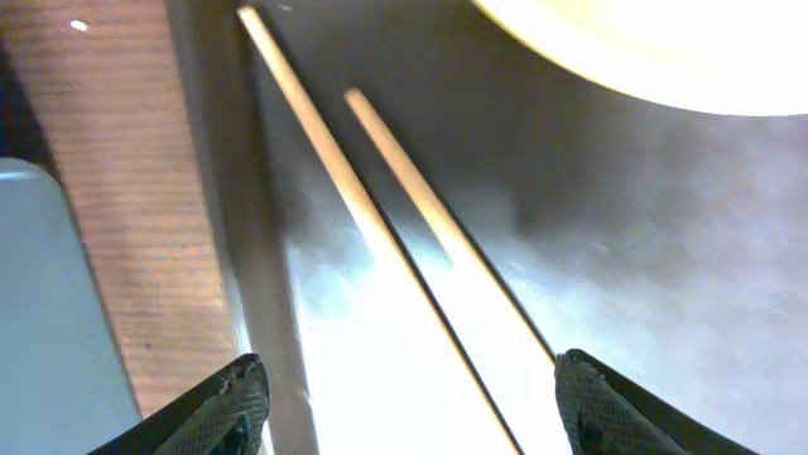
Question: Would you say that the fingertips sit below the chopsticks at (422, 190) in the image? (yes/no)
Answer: Yes.

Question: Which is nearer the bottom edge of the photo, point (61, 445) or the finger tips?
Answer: Point (61, 445).

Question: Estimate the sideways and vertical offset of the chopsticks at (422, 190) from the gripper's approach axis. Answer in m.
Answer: 0.005 m to the right; 0.028 m up.

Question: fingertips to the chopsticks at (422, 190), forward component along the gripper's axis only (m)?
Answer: About 0.046 m.

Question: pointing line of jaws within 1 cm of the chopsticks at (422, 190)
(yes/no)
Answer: No.

